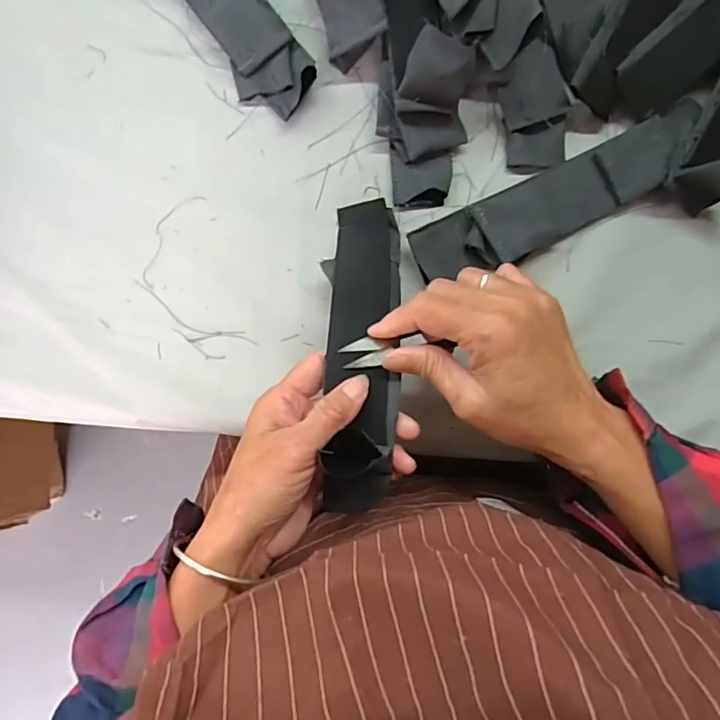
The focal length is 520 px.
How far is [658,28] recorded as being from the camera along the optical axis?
362 millimetres

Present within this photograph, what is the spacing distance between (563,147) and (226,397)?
30.7 cm

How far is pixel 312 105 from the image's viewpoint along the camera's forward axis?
394 mm

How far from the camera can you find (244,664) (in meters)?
0.193

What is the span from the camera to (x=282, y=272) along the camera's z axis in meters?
0.385

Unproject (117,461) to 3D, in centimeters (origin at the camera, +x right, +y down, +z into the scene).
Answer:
(-53.2, 22.2, 114.4)

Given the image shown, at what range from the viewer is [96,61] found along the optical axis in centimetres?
40.1

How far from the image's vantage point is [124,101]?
0.397 m

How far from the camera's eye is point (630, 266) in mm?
382

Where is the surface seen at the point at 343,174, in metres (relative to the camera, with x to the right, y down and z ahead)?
(-0.012, -0.139, 0.390)

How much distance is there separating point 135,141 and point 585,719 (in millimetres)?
433

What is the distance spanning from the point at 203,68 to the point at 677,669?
1.492 feet

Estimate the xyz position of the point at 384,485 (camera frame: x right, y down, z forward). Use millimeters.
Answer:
(15, 77, 319)

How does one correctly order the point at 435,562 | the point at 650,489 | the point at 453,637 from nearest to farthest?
the point at 453,637, the point at 435,562, the point at 650,489

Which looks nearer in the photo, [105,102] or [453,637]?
[453,637]

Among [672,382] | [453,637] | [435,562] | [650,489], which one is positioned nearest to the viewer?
[453,637]

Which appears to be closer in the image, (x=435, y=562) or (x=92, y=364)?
(x=435, y=562)

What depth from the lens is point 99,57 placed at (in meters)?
0.401

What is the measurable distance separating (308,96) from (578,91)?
19.5cm

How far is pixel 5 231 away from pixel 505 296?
1.213ft

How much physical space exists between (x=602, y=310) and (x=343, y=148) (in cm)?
22.5

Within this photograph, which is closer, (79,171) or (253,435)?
(253,435)

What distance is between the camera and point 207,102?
0.394 m
